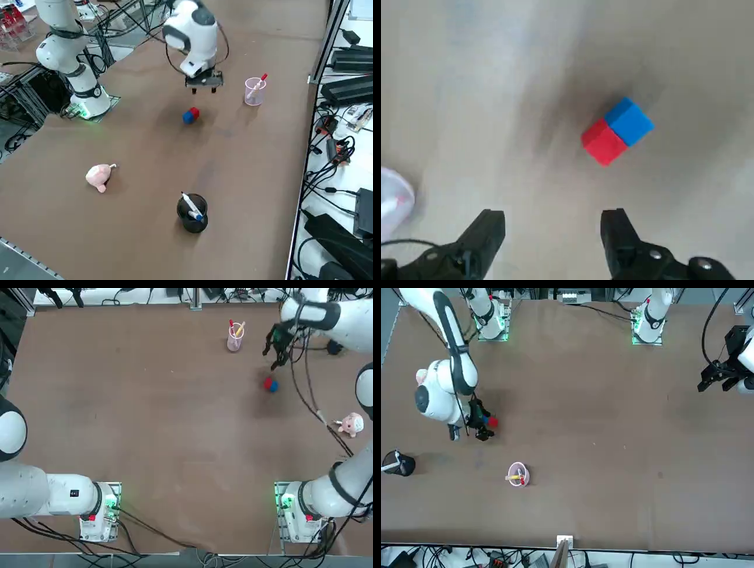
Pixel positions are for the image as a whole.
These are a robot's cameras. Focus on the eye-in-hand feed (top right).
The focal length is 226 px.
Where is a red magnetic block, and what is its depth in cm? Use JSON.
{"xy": [604, 142], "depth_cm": 23.7}
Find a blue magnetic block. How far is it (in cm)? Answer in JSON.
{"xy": [630, 122], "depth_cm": 23.0}
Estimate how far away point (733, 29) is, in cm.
23.3
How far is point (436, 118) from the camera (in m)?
0.26
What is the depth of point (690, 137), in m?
0.28
